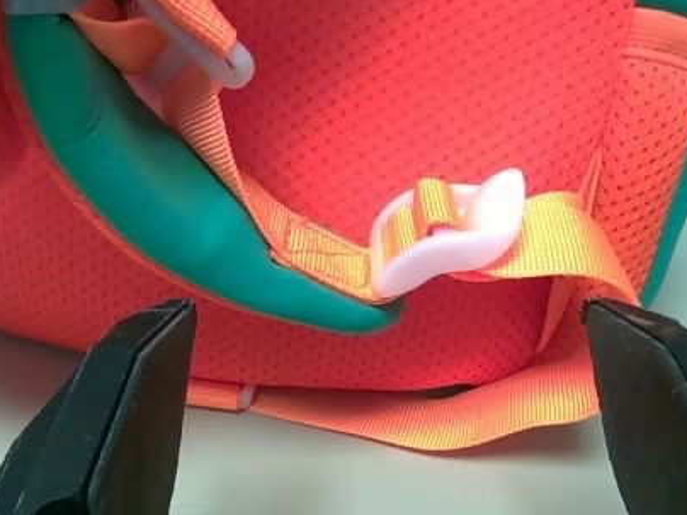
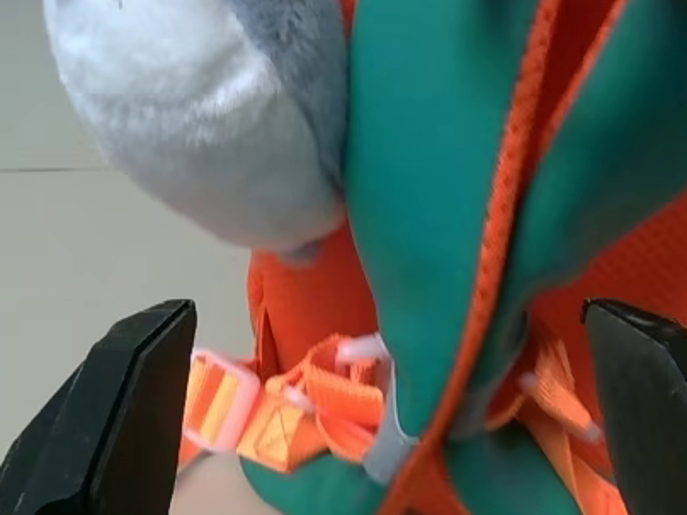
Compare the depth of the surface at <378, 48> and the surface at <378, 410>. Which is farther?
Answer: the surface at <378, 410>
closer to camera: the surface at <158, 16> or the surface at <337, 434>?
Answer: the surface at <158, 16>
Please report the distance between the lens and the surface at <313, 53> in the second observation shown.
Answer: roughly 0.120 m
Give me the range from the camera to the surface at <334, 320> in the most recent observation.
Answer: roughly 0.197 m
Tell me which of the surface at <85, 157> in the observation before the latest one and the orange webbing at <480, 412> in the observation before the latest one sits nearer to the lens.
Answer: the surface at <85, 157> in the observation before the latest one
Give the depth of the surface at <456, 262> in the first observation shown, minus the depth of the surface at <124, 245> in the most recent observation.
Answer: -0.305 m
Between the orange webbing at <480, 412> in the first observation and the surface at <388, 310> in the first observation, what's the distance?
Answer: roughly 0.049 m
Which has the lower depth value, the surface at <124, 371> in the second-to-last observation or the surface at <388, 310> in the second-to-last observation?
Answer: the surface at <124, 371> in the second-to-last observation
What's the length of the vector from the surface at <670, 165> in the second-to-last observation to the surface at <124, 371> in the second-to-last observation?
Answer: roughly 0.136 m
